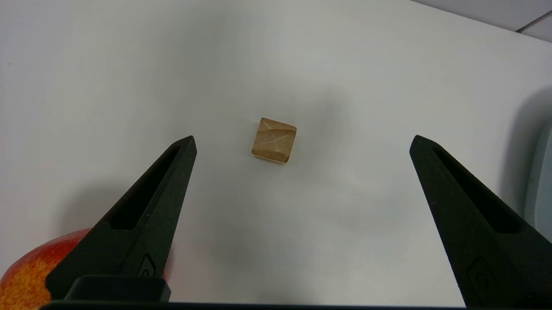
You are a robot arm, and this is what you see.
(1) Tell me the distance from the camera to the small wooden cube. Round it.
Solution: Approximately 18 cm.
(2) Am I right that the small wooden cube is wider than 1 cm?
Solution: Yes.
